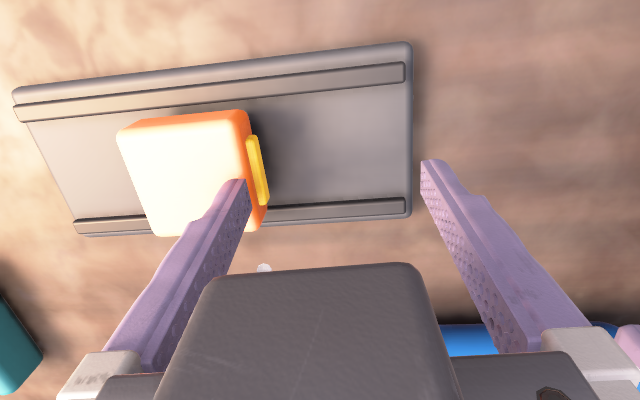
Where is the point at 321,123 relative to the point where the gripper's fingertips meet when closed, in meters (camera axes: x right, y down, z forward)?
(-0.006, -0.034, 0.021)

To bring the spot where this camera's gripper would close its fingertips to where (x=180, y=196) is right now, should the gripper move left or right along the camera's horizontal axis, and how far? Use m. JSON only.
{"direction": "left", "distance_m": 0.075}

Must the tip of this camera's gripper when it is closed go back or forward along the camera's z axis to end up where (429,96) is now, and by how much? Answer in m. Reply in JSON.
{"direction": "forward", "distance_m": 0.022}

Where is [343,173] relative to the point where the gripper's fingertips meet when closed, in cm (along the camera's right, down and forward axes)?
(0.7, -0.8, 3.4)

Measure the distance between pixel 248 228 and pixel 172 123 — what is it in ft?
0.202

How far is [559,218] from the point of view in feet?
0.719

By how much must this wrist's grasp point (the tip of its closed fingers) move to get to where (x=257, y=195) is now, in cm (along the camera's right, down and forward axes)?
(-3.8, 0.5, 1.2)

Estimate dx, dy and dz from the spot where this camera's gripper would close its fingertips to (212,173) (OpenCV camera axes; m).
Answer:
(-0.057, -0.006, -0.001)

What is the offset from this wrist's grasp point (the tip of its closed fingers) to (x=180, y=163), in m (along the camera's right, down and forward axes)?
(-0.072, -0.010, -0.002)

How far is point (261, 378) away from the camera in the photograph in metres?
0.036

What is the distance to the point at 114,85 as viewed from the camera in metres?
0.188

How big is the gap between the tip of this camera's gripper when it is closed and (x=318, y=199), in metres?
0.044

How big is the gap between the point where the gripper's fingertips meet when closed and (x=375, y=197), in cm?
4.8

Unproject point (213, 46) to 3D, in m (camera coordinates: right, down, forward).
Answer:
(-0.056, -0.081, 0.186)

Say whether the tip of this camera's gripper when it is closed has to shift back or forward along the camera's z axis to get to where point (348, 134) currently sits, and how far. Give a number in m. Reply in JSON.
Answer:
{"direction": "forward", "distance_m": 0.023}

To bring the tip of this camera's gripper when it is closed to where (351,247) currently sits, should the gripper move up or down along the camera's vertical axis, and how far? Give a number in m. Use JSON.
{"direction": "down", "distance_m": 0.039}

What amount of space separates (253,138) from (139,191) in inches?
2.49

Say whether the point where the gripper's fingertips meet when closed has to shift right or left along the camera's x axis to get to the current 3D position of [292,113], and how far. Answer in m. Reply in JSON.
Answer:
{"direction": "left", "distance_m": 0.021}

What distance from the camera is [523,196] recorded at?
0.701 ft
